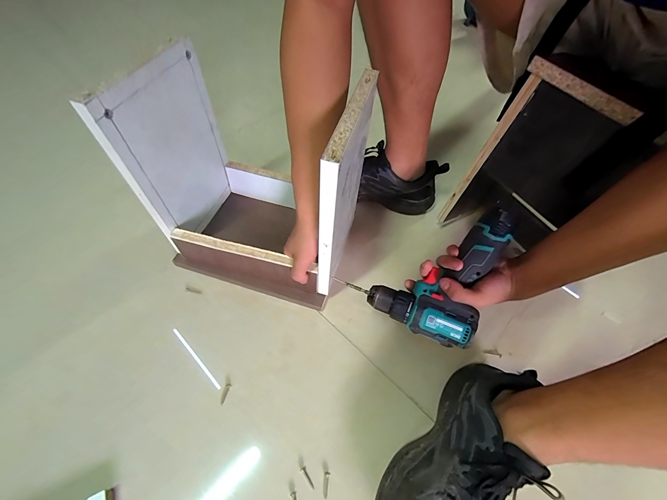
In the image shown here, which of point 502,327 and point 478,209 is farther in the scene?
point 478,209

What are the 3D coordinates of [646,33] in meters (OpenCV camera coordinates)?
(0.350, -0.242, 0.324)

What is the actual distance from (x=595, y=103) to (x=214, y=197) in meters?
0.61

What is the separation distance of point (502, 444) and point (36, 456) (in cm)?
59.4

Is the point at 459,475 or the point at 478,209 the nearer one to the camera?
the point at 459,475

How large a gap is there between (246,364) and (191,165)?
0.35 meters

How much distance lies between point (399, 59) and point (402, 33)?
0.03 meters

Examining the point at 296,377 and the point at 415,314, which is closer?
the point at 415,314

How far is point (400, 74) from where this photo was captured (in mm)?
432

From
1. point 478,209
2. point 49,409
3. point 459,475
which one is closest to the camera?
point 459,475

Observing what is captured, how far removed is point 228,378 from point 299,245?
233mm

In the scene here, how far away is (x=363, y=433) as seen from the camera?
423mm

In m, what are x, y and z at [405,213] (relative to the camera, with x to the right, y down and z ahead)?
(0.162, -0.082, 0.653)

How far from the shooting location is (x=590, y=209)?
1.096 feet

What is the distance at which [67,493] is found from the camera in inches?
14.51

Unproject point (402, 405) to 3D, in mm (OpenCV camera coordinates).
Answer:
(106, 239, 445)

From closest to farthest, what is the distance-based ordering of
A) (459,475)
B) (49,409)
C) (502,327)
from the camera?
(459,475) → (49,409) → (502,327)

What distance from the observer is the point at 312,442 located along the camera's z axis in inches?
16.19

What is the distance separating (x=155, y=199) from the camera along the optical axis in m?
0.44

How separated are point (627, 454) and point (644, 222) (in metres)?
0.22

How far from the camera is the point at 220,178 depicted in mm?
592

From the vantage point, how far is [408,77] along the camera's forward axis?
1.416 ft

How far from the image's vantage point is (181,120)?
442mm
